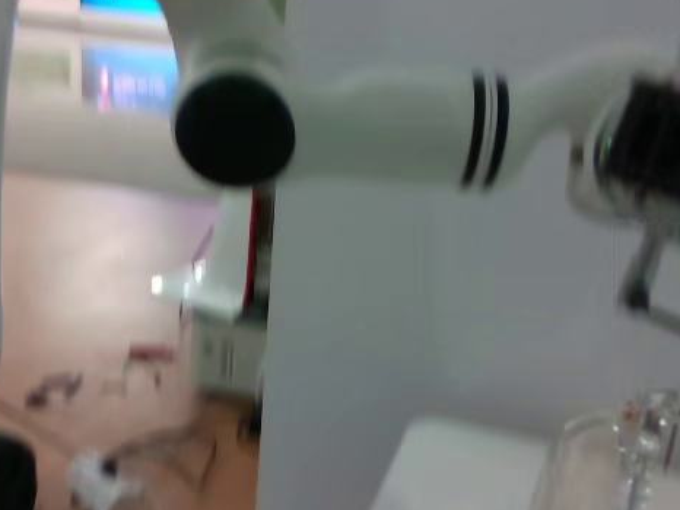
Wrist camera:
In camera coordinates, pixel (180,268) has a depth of 2.40m.
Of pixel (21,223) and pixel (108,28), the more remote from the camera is pixel (108,28).
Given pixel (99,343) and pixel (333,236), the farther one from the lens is pixel (99,343).
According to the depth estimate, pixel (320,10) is 0.73m from the camera.
